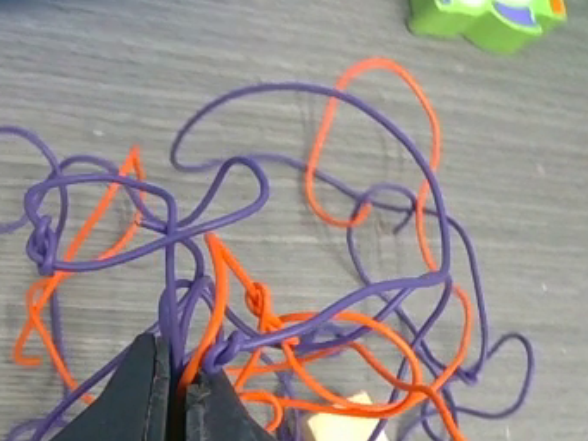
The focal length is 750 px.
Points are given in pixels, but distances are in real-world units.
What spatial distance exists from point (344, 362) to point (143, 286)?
0.073 m

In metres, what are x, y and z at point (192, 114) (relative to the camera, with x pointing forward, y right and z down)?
(0.260, -0.036, -0.037)

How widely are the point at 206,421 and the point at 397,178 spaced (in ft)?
0.673

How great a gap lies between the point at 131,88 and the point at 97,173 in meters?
0.036

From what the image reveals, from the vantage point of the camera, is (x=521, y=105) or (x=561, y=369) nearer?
(x=561, y=369)

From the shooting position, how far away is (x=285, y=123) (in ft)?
0.909

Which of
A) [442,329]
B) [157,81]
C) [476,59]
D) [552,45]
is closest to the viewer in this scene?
[157,81]

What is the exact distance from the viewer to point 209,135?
26.1cm

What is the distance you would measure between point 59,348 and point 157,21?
12.3cm

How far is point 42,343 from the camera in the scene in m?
0.211

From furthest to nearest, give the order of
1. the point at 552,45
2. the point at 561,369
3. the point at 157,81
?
1. the point at 552,45
2. the point at 561,369
3. the point at 157,81

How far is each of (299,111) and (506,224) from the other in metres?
0.097

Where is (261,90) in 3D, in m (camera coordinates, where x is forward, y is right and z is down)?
(0.276, -0.013, -0.047)

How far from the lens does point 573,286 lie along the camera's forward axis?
0.317 metres

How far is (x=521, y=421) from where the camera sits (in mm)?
283

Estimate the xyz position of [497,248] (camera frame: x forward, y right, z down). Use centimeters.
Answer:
(30.5, 7.9, 1.2)

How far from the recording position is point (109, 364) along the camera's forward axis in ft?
0.701

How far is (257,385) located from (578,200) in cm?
17.6

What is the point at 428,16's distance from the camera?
31.2cm

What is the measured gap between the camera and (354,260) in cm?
27.1

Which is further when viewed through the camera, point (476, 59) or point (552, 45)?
point (552, 45)

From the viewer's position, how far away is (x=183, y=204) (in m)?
0.247

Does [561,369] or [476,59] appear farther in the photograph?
[476,59]
